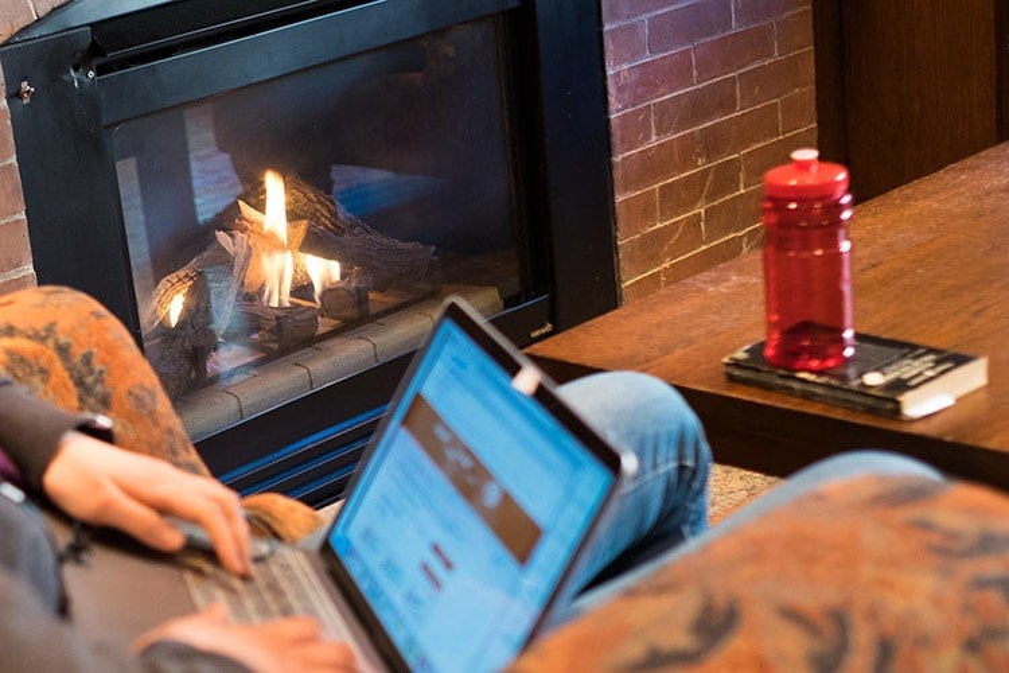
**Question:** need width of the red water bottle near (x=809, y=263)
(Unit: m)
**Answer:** 0.08 meters

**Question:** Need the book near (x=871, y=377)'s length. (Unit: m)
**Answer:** 0.23 meters

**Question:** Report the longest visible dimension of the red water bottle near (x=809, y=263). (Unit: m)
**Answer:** 0.20 meters

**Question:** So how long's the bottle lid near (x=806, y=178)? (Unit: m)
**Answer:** 0.08 meters

